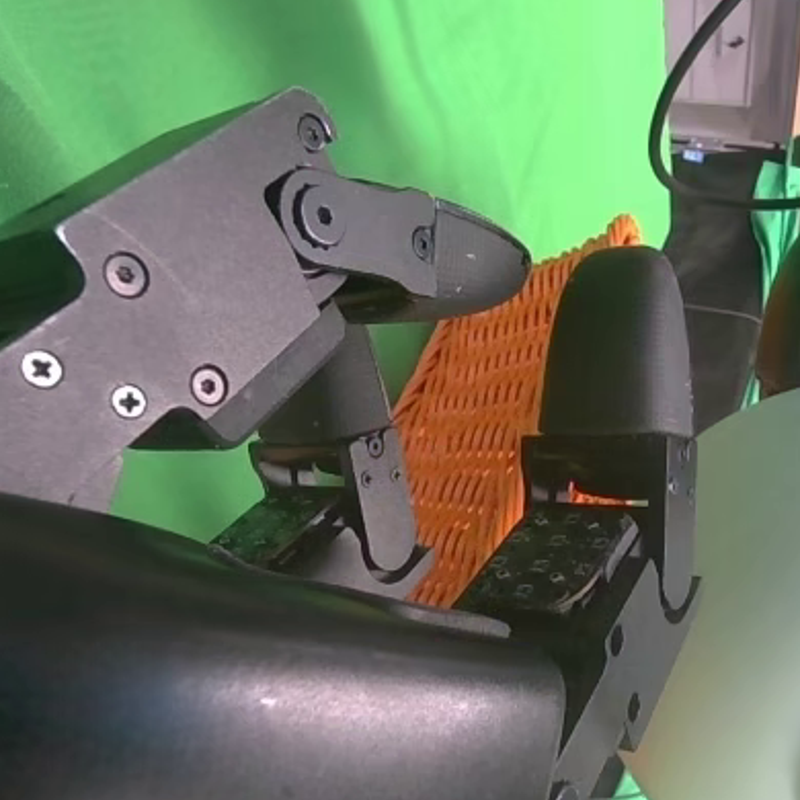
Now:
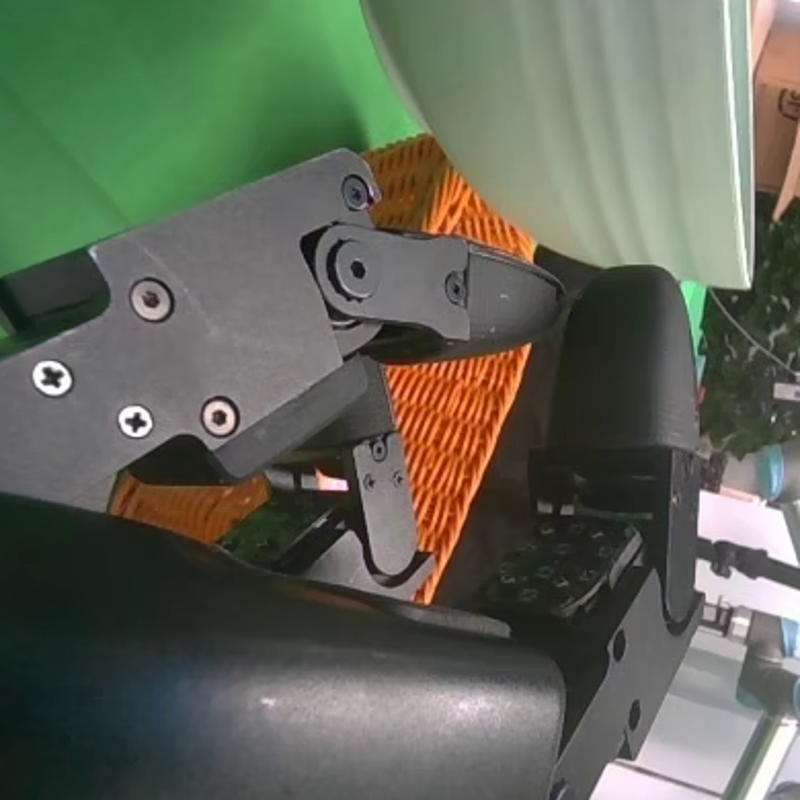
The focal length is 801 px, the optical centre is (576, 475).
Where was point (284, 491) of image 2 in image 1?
on the gripper
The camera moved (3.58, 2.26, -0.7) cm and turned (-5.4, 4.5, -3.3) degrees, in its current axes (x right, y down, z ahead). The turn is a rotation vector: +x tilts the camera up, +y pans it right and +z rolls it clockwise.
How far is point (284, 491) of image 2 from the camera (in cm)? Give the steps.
In image 1: it moves with the camera, so can't triangulate
Depth by eye: about 17.5 cm
